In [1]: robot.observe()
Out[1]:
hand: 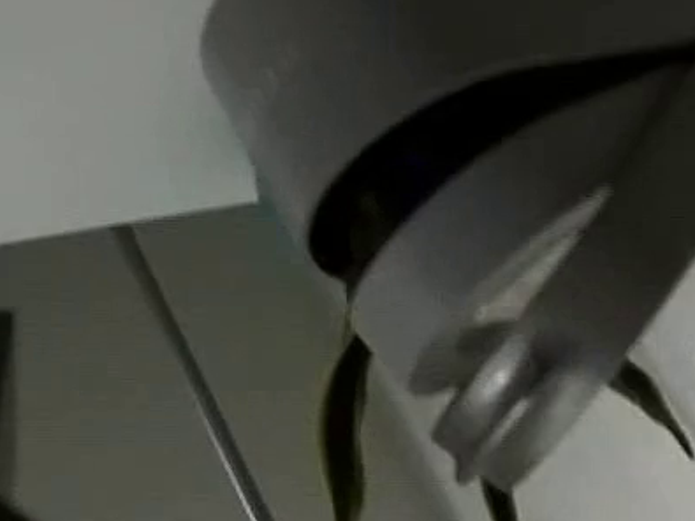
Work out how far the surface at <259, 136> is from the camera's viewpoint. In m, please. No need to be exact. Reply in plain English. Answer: Close to 0.39 m.
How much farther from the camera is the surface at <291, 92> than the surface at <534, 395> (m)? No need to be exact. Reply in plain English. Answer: Around 0.07 m deeper.
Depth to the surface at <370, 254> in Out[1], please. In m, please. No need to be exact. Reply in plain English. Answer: Somewhere near 0.37 m.
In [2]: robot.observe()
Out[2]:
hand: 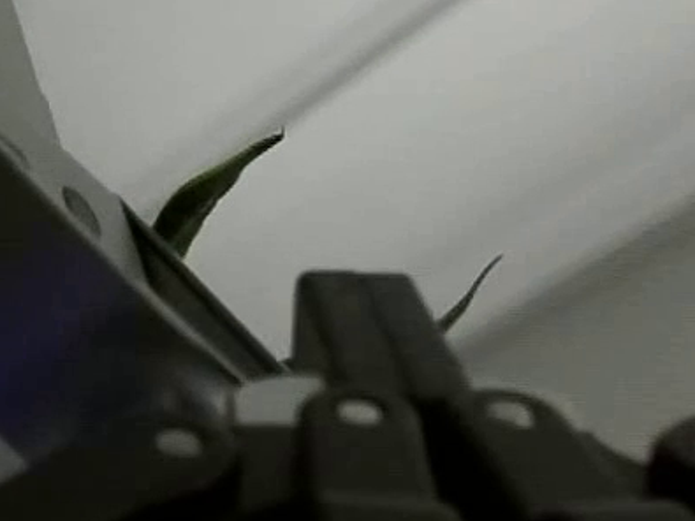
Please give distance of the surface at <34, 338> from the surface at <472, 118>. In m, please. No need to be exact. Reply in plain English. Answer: Looks like 0.72 m.
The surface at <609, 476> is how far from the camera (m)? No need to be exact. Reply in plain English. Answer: That's 0.12 m.
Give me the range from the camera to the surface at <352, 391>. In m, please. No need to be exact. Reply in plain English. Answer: 0.13 m.
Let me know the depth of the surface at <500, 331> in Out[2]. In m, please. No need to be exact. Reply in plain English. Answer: Roughly 1.08 m from the viewpoint.
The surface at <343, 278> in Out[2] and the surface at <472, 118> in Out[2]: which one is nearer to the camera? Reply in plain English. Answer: That's the surface at <343, 278> in Out[2].
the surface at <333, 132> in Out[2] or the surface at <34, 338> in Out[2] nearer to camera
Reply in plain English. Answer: Going with the surface at <34, 338> in Out[2].
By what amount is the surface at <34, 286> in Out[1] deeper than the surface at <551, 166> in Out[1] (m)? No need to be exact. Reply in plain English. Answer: About 0.93 m further away.
